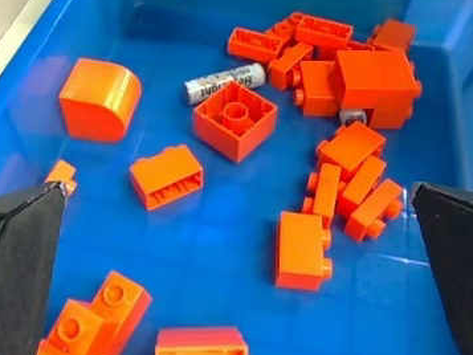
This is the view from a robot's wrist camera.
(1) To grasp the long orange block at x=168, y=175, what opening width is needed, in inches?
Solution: 1.3 in
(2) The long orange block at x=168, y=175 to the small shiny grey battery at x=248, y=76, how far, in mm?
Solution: 78 mm
